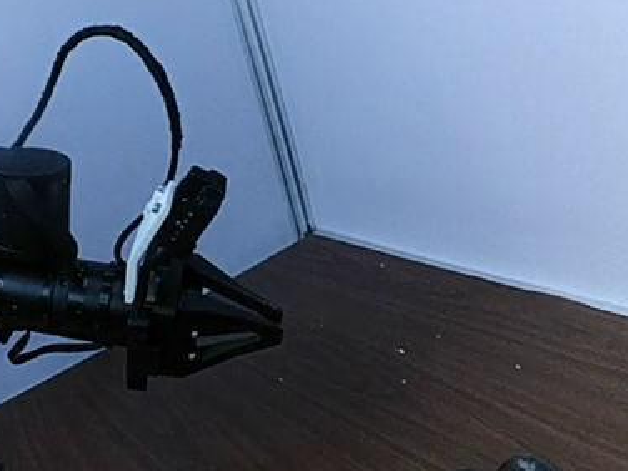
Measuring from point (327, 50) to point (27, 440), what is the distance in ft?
2.258

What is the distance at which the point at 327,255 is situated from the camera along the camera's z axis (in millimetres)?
919

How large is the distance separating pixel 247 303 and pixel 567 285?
454 mm

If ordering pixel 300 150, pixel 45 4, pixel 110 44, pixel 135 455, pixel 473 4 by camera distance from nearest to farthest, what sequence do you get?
1. pixel 135 455
2. pixel 473 4
3. pixel 45 4
4. pixel 110 44
5. pixel 300 150

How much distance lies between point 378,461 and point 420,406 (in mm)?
81

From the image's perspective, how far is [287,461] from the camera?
1.708 feet

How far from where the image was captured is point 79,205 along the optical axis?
78.2 centimetres

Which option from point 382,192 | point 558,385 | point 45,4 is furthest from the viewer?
point 382,192

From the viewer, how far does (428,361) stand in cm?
61.3

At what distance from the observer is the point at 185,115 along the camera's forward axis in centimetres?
87.3

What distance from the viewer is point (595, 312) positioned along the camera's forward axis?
2.007ft

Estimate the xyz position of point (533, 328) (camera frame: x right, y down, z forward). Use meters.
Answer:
(0.255, 0.109, 0.616)

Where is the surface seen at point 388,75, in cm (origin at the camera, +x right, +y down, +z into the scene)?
(10.6, -21.9, 75.7)

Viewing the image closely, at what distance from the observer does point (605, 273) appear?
62.2cm

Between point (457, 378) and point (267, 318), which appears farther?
point (457, 378)

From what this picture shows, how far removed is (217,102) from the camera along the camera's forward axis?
2.973 ft

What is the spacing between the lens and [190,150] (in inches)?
34.99

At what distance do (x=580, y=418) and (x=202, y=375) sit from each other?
0.440m

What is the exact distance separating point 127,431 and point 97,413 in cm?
6.5

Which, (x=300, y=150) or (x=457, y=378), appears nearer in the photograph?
(x=457, y=378)

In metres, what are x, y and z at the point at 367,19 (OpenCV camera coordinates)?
(0.078, -0.296, 0.739)

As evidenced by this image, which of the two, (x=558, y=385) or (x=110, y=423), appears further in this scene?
(x=110, y=423)

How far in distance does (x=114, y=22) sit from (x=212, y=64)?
7.23 inches
